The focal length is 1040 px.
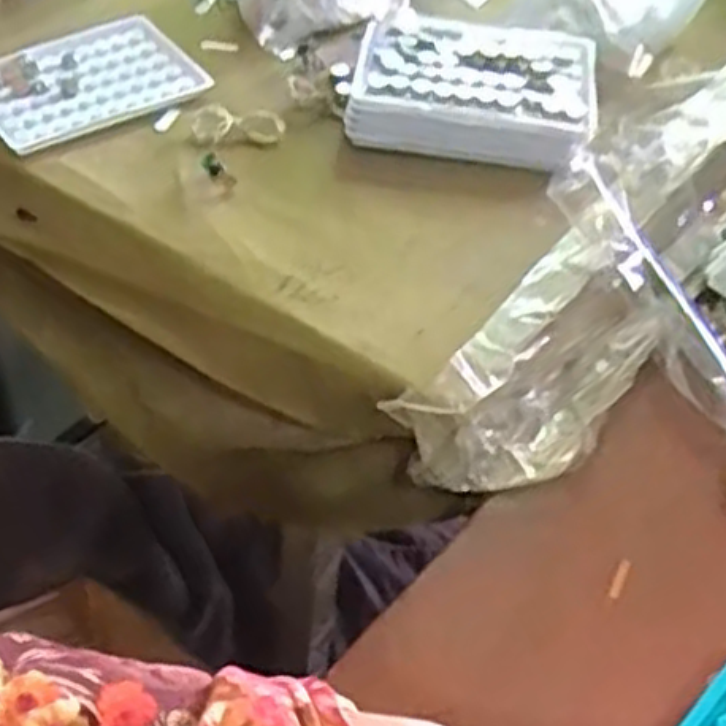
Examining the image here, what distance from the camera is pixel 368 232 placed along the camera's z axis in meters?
0.565

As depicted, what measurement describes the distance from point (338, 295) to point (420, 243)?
0.192ft

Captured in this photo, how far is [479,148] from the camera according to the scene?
604 mm

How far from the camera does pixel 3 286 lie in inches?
28.72

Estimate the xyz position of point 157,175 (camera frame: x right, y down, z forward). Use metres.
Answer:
(-0.116, -0.101, 0.589)

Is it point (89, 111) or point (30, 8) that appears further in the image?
point (30, 8)

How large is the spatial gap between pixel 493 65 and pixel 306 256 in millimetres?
173

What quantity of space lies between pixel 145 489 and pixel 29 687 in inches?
24.09

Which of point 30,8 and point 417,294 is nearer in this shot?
point 417,294

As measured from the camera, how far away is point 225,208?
22.69 inches

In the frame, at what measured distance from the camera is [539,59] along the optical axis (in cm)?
64.0

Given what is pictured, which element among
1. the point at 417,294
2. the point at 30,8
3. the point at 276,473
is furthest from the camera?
the point at 30,8

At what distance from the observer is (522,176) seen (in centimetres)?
60.3

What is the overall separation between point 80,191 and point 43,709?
14.81 inches

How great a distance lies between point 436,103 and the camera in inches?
23.68

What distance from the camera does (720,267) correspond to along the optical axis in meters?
0.572

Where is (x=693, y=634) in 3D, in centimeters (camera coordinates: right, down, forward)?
(13.9, 11.7, 44.9)

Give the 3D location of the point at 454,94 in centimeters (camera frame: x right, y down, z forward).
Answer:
(4.5, -14.1, 60.5)

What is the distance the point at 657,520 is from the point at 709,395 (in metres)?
0.060

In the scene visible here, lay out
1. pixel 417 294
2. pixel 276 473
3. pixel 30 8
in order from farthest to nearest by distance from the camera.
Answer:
pixel 30 8, pixel 276 473, pixel 417 294

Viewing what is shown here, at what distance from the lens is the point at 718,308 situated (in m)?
0.581

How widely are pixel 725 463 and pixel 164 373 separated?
30.7 cm
